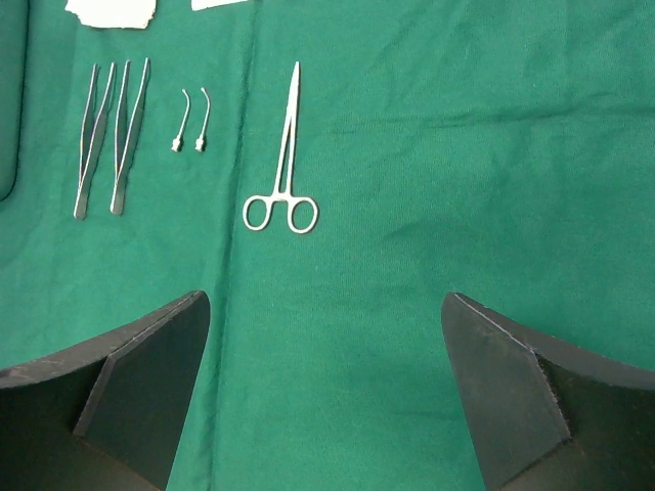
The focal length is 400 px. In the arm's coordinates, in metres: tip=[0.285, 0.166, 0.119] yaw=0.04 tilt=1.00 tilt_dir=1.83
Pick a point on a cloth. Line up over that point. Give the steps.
Cloth: at (476, 133)
Spot straight below the gripper: (380, 290)
Error right in the image: about 0.062 m
Error up in the image: about 0.100 m
Image right, in the arm's axes = (cos(yaw), sin(yaw)) = (cos(0.04), sin(0.04)) = (0.999, 0.040)
Image up, in the arm's axes = (-sin(yaw), cos(yaw)) = (-0.040, 0.999)
Move = error right * image right + error up * image up = 0.062 * (0.999, 0.040) + 0.100 * (-0.040, 0.999) = (0.058, 0.102) m
Target = tip + move = (0.285, 0.166) + (0.058, 0.102) = (0.343, 0.268) m
Length of the move = sqrt(0.058^2 + 0.102^2) = 0.117 m
Lined up before the move (within 0.02 m)? 0.117 >= 0.02, so no
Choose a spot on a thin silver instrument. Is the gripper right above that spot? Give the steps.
Thin silver instrument: at (278, 194)
Spot straight below the gripper: (380, 290)
Error right in the image: about -0.072 m
Error up in the image: about 0.068 m
Image right, in the arm's axes = (cos(yaw), sin(yaw)) = (cos(0.04), sin(0.04)) = (0.999, 0.040)
Image up, in the arm's axes = (-sin(yaw), cos(yaw)) = (-0.040, 0.999)
Move = error right * image right + error up * image up = -0.072 * (0.999, 0.040) + 0.068 * (-0.040, 0.999) = (-0.075, 0.065) m
Target = tip + move = (0.285, 0.166) + (-0.075, 0.065) = (0.210, 0.231) m
Length of the move = sqrt((-0.075)^2 + 0.065^2) = 0.099 m
Lined up (within 0.02 m)? 0.099 >= 0.02, so no
